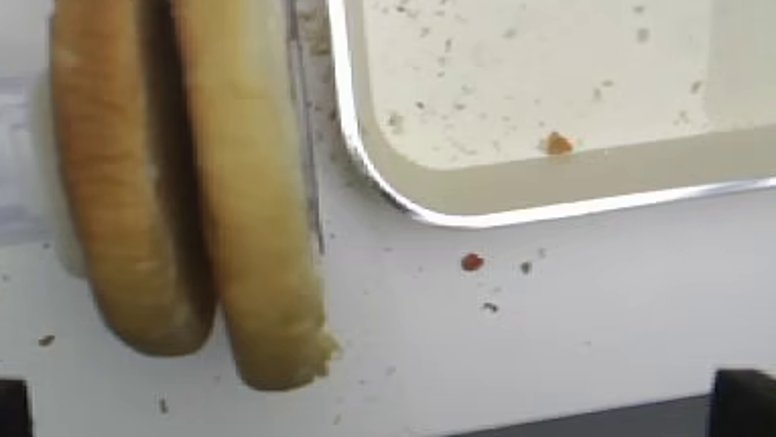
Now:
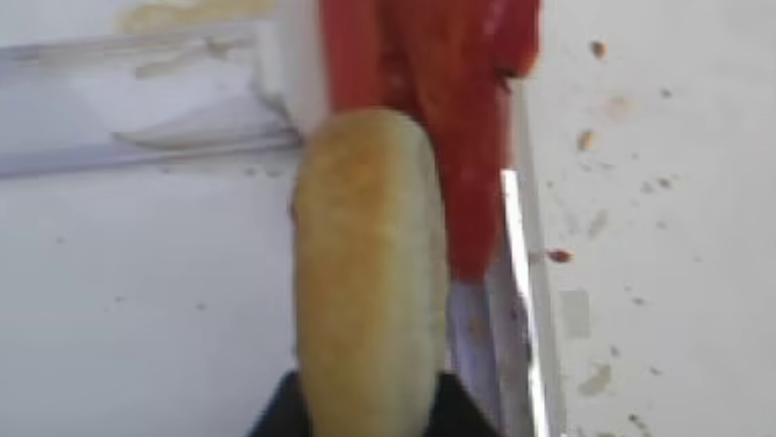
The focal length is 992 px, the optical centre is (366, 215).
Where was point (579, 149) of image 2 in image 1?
out of view
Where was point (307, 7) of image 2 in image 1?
out of view
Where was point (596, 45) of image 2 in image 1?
out of view
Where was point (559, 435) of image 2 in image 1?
out of view
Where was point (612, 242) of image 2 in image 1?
out of view
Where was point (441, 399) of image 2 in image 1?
on the gripper
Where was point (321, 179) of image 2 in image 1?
moved
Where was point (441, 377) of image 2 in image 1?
on the gripper
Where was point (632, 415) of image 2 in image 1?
out of view
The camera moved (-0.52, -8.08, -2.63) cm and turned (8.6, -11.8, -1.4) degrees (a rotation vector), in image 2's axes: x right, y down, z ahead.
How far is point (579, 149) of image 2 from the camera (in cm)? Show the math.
Match in image 1: out of view, so can't triangulate
Depth by eye: about 26.1 cm
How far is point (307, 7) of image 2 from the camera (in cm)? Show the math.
Match in image 1: out of view, so can't triangulate
Depth by eye: about 21.9 cm
